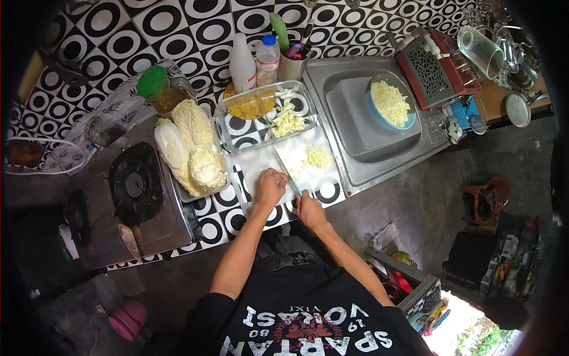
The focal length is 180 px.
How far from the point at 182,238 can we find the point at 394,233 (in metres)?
1.74

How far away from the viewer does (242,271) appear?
1.150 ft

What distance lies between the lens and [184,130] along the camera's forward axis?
410 millimetres

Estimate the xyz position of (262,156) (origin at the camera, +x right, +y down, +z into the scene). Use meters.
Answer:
(-0.070, -0.068, 0.557)

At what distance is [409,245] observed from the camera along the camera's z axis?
149.8cm

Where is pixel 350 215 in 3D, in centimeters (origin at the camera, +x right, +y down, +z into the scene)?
(53.6, 30.7, 142.5)

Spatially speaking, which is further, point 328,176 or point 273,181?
point 328,176

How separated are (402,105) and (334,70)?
0.28 m

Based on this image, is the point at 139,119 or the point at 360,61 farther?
the point at 360,61

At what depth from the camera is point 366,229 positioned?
4.733 ft

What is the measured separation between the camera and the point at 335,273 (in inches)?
14.42

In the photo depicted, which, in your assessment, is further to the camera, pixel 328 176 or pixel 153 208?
pixel 328 176

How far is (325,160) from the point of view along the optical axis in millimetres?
563

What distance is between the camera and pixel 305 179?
0.57m

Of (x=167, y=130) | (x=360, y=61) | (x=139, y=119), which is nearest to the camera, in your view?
(x=167, y=130)

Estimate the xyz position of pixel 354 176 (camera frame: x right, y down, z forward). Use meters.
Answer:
(0.233, -0.007, 0.588)

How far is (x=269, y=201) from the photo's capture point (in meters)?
0.47

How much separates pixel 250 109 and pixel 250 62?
0.17 metres

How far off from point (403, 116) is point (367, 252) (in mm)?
1255

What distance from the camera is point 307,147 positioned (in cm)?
56.9

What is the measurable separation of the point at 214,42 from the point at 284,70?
0.741 feet

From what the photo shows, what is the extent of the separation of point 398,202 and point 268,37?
1.70 metres

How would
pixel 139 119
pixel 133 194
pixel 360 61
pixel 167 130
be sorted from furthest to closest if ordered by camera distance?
1. pixel 360 61
2. pixel 139 119
3. pixel 133 194
4. pixel 167 130
